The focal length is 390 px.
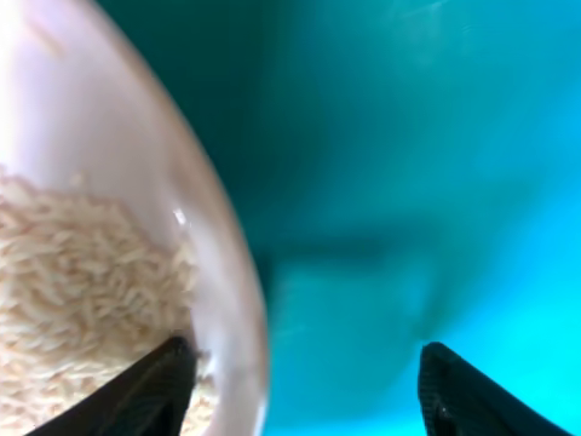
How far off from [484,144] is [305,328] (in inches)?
2.38

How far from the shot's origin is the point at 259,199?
85 mm

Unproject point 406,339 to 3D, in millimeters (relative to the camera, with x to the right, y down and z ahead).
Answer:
(31, 32, 103)

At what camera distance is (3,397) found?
91mm

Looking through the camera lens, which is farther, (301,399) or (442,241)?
(301,399)

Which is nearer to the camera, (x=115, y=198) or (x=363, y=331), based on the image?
(x=115, y=198)

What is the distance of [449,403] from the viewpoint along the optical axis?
76 millimetres

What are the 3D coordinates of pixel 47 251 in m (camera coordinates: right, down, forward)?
(-0.049, 0.007, 0.081)

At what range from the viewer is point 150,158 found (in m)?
0.073

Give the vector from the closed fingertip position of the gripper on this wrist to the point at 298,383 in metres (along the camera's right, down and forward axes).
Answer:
(-0.001, 0.012, 0.014)

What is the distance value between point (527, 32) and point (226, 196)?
0.219 feet

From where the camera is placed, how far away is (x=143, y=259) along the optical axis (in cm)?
8.1

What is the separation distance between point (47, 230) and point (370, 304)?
7.3cm

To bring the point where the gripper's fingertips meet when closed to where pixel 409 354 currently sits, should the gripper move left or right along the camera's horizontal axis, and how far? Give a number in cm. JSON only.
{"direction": "right", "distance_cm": 2.9}

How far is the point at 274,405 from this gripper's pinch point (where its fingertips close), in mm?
27

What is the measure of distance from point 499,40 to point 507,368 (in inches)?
3.46

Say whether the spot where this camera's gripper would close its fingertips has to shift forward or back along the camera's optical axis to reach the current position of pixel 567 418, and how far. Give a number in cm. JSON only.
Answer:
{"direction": "forward", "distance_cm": 2.3}

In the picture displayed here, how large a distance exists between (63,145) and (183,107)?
0.023 m

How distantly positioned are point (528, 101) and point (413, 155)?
0.025 meters

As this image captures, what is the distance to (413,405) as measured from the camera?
0.374ft

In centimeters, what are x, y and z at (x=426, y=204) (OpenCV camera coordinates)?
(3.0, -0.3, 8.6)

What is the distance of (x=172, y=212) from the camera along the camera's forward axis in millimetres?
76

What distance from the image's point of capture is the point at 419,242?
9.0cm

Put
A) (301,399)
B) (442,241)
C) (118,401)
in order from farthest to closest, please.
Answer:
(301,399)
(442,241)
(118,401)

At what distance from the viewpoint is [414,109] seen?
7.7cm

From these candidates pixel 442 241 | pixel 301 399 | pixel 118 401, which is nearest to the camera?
pixel 118 401
